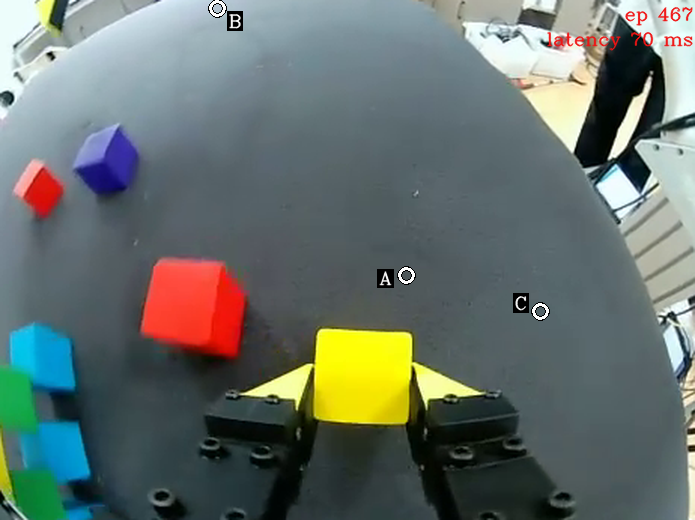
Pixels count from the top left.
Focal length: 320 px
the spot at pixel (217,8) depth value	28 cm.
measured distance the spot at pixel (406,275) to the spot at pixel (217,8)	40 cm.
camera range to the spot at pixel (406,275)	14 cm.
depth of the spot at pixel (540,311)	13 cm.
